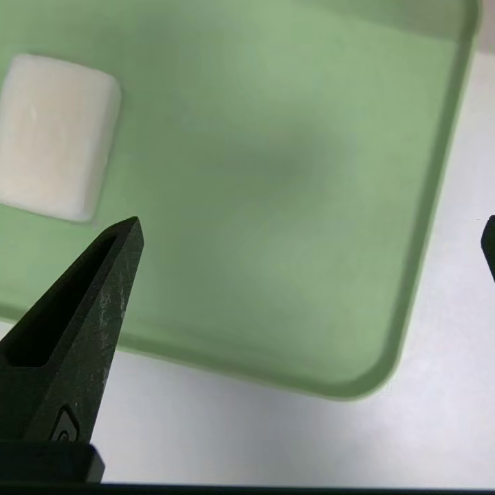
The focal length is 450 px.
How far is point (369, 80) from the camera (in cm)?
27.0
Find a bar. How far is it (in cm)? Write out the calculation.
Location: (50, 136)
Edges: (33, 211), (70, 62)
Size in pixels = sqrt((70 - 33)^2 + (211 - 62)^2) = 154 px
Actual size: about 8.6 cm
Distance = focal length * actual size / size in pixels = 450 * 8.6 / 154 = 25.1 cm
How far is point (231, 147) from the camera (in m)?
0.273
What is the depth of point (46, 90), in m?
0.247
